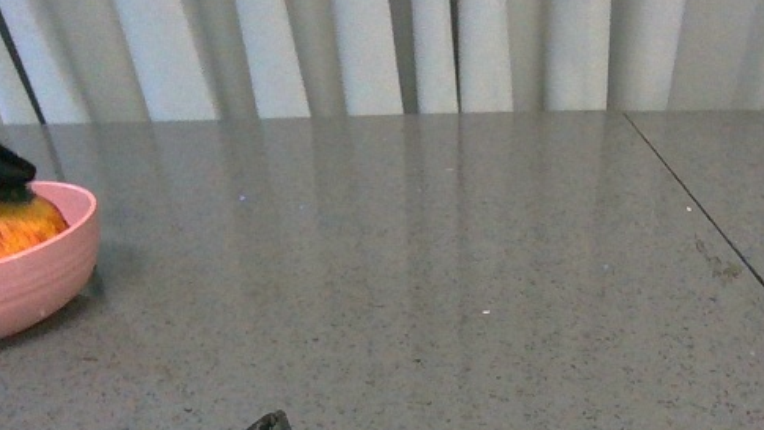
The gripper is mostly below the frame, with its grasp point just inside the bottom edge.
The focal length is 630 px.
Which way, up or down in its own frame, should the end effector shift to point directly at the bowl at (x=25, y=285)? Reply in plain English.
For pointing at the bowl at (x=25, y=285), the required vertical shift in the gripper's own frame is down.
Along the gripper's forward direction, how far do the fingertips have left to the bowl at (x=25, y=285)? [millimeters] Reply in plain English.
Along where the gripper points, the separation between its tips and the bowl at (x=25, y=285) is 197 mm.
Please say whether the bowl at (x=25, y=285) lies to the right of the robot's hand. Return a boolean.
false
